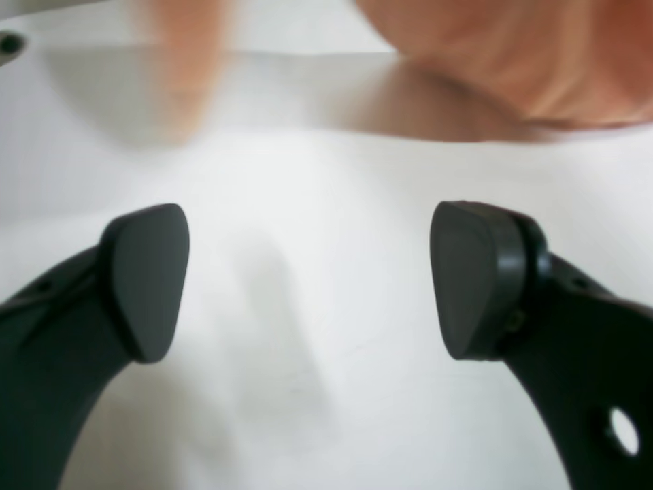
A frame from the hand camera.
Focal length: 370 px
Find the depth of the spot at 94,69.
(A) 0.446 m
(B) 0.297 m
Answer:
(A) 0.446 m
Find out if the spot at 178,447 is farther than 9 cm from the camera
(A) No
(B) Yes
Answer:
(B) Yes
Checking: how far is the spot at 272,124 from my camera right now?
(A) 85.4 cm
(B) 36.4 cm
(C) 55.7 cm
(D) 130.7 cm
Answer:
(B) 36.4 cm
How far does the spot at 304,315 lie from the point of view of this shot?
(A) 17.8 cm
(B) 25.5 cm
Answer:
(B) 25.5 cm
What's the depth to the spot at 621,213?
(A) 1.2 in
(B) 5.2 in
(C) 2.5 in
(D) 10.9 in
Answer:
(D) 10.9 in
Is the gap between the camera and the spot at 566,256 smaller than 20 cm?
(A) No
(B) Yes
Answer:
(A) No
